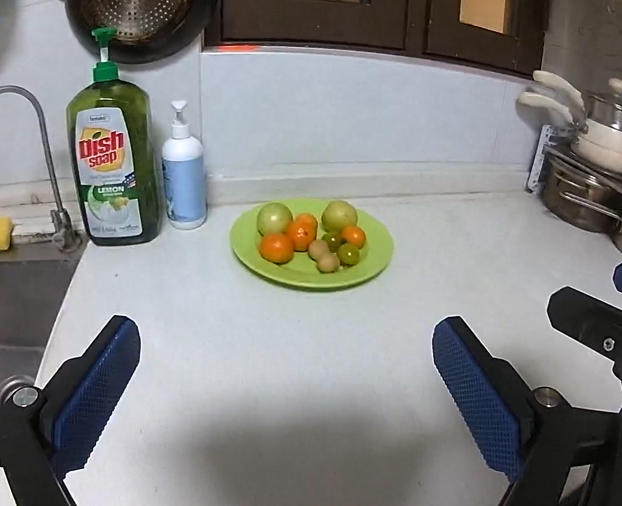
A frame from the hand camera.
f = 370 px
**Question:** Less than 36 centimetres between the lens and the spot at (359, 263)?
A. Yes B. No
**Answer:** B

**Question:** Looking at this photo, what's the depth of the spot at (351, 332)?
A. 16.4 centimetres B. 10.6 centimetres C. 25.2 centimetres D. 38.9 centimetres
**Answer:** D

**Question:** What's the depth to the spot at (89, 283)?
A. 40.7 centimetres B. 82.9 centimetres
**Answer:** A

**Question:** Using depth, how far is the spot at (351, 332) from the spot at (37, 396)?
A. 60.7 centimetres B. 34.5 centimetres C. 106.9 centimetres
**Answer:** B

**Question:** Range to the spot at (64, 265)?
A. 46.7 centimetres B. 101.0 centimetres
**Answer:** A

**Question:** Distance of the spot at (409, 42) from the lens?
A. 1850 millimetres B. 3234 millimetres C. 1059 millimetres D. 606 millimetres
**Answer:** D

